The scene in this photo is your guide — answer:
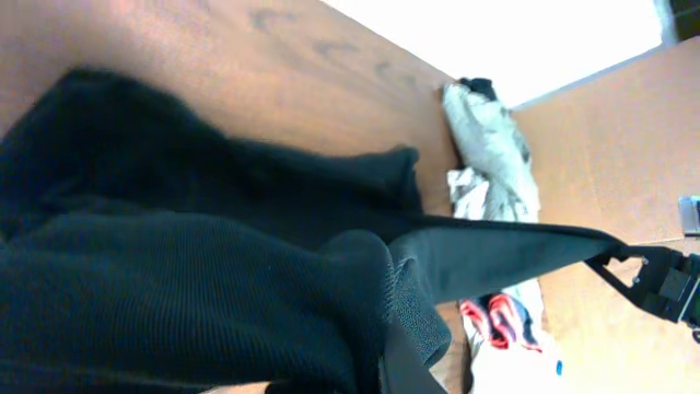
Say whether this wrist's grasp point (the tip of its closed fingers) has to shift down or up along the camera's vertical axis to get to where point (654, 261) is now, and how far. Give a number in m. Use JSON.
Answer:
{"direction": "down", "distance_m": 0.029}

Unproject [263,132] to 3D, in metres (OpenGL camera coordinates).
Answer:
(-0.110, 0.080, -0.435)

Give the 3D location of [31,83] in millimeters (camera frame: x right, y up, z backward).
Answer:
(-265, 94, -289)

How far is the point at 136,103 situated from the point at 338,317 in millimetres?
335

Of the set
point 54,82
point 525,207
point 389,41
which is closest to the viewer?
point 54,82

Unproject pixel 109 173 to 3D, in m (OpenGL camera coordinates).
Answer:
(-0.205, 0.021, -0.297)

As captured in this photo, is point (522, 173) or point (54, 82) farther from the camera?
point (522, 173)

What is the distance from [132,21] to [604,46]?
89.5cm

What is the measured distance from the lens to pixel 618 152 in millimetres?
805

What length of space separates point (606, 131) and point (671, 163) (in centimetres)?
14.3

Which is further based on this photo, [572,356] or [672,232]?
[572,356]

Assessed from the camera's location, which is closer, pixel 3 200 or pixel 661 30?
pixel 3 200

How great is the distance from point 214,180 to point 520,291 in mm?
560

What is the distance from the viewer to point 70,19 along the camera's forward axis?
0.319m

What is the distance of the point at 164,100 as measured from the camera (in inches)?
13.97

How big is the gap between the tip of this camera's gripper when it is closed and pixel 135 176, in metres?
0.292

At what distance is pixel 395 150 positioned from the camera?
60.9 cm

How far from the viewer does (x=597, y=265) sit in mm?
390

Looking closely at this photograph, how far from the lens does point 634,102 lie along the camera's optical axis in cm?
79.7

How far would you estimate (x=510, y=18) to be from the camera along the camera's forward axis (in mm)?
661

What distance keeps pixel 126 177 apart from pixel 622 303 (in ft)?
3.079

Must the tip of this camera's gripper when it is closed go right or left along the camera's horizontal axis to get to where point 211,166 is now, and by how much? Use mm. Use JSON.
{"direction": "left", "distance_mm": 148}

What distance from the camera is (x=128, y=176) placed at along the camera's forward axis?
30.6 cm

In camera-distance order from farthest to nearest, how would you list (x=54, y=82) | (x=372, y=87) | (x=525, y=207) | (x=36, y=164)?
(x=525, y=207) > (x=372, y=87) > (x=54, y=82) > (x=36, y=164)

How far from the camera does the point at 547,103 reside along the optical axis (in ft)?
3.072

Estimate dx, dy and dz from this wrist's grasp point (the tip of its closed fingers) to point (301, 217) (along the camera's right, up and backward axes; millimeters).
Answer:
(-61, 11, -330)

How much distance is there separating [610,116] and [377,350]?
3.230 ft
